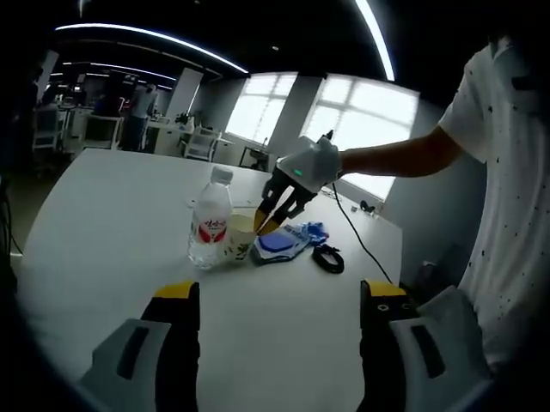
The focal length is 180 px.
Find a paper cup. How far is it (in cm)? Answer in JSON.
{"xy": [241, 235], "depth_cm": 30.5}
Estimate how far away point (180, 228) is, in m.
0.358
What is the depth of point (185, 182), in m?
0.614
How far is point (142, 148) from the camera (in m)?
2.167
